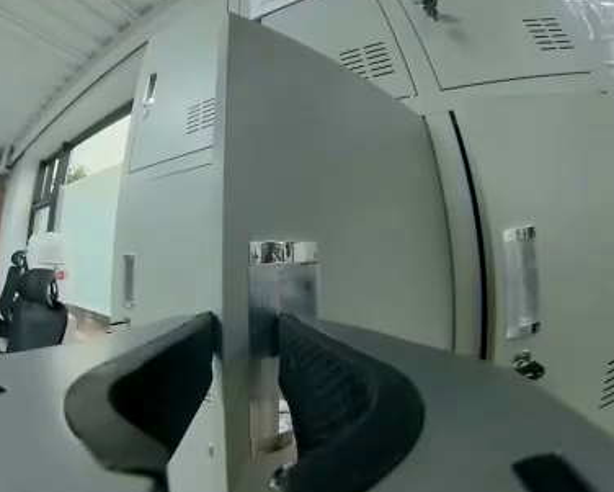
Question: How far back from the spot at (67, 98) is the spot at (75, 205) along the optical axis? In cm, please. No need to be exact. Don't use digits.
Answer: Forty-three centimetres.

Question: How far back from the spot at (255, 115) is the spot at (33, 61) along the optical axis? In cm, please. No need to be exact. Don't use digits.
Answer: Eighty centimetres.

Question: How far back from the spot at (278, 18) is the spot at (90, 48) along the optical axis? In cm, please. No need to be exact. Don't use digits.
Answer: Seventy-five centimetres.

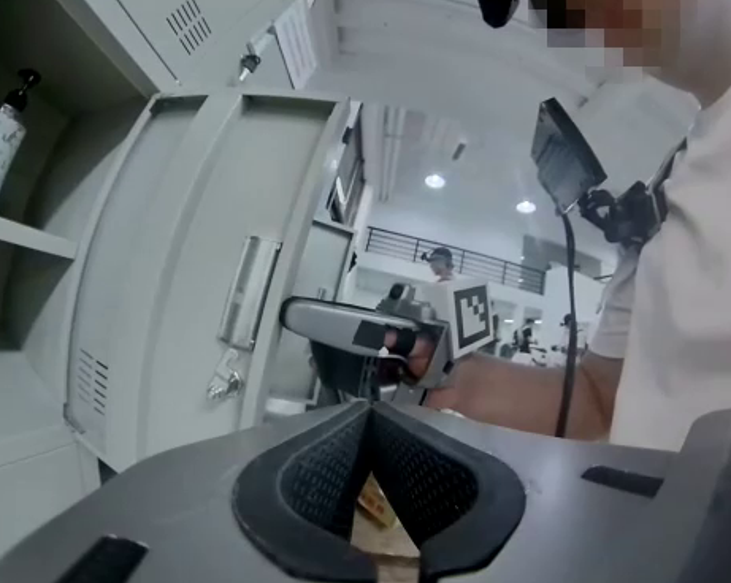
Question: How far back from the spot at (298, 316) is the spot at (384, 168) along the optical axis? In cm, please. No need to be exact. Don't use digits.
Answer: Five hundred fifty centimetres.

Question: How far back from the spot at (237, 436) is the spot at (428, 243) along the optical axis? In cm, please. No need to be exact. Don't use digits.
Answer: Six hundred fifty-eight centimetres.

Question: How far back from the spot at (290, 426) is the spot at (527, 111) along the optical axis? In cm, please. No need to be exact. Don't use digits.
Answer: One hundred fifteen centimetres.

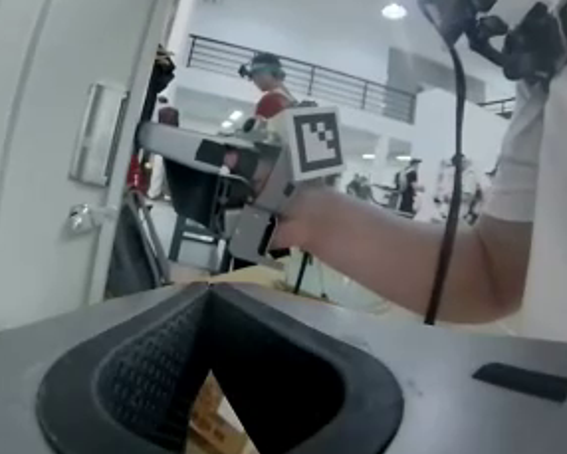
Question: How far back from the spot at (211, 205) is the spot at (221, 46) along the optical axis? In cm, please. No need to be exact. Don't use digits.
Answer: Five hundred fourteen centimetres.

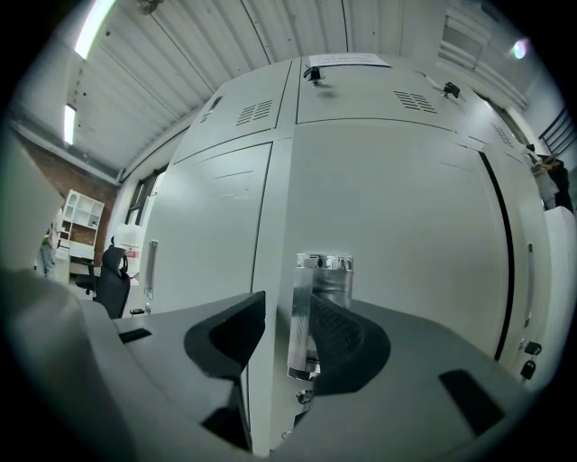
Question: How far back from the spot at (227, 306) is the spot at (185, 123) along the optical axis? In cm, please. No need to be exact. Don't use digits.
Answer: One hundred eighteen centimetres.

